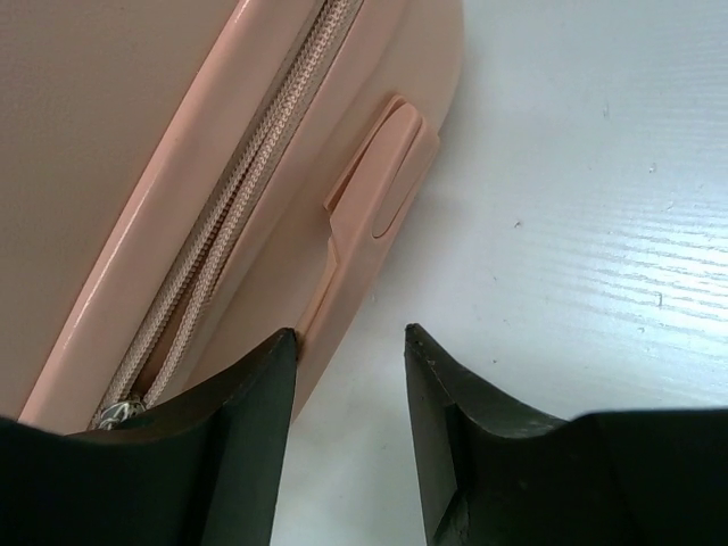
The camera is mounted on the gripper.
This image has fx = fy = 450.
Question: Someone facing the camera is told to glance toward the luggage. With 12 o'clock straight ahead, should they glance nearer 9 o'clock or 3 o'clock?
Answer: 3 o'clock

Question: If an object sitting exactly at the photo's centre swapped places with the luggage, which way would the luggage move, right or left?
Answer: right

